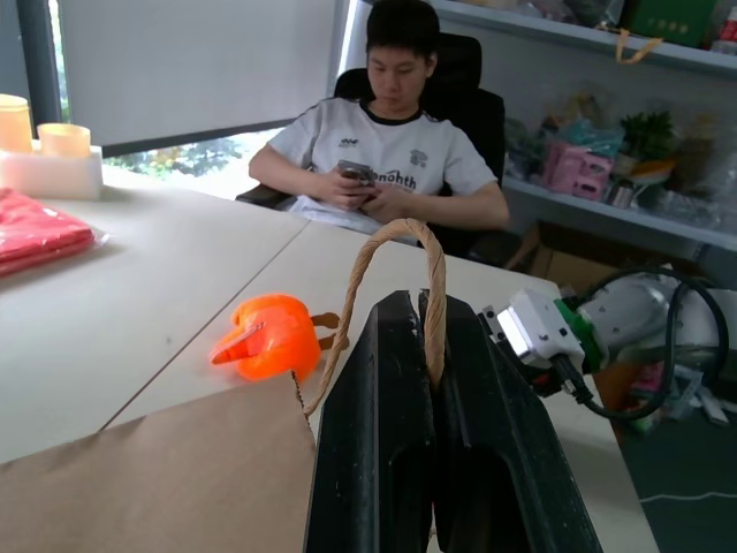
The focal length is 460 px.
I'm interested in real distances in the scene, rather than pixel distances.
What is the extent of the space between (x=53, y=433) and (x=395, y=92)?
0.956 meters

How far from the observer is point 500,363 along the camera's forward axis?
7.0 centimetres

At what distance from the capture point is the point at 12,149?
0.584 m

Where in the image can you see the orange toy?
[271, 335]

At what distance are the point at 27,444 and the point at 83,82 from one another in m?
0.901

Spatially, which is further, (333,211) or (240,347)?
(333,211)

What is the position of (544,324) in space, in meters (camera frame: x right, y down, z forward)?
(0.118, 0.031, 0.304)

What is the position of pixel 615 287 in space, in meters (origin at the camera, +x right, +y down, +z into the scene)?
(0.191, 0.007, 0.350)

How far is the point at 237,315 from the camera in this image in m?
0.421

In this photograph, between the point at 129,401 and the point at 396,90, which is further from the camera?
the point at 396,90

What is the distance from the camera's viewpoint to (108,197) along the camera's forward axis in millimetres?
678

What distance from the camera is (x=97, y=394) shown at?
1.115 ft

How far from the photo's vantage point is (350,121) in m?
1.116

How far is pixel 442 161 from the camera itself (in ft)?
3.673

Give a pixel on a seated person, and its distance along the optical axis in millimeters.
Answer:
(390, 137), 1104 millimeters

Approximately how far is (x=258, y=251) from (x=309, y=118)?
64.7cm

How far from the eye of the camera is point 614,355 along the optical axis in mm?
336

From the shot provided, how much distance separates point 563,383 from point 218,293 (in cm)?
35.8
